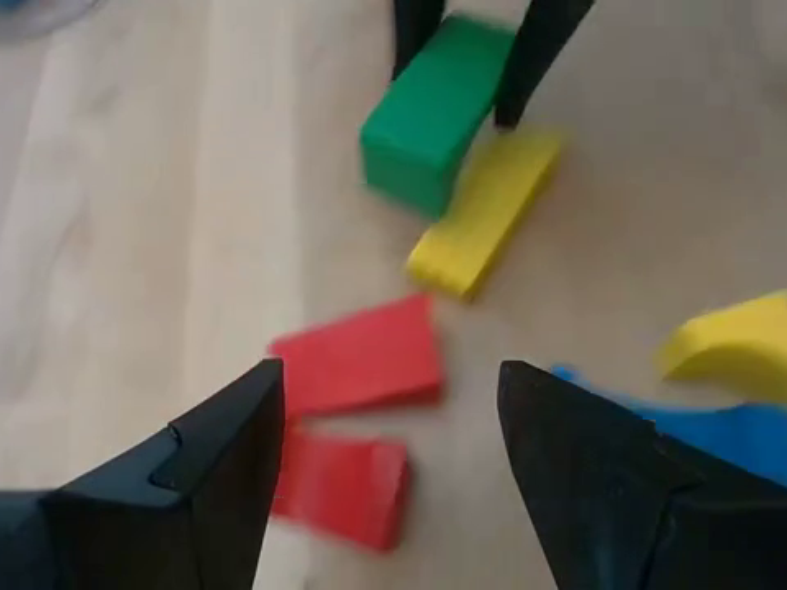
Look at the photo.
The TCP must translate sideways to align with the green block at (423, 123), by 13 mm right.
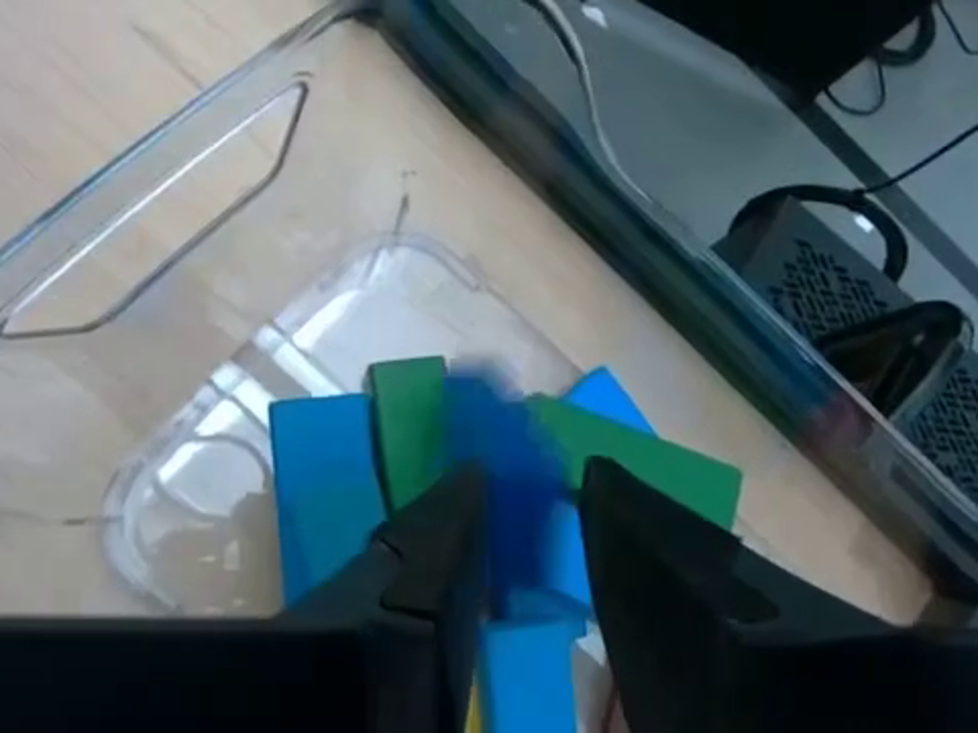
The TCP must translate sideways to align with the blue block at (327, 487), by 55 mm left.
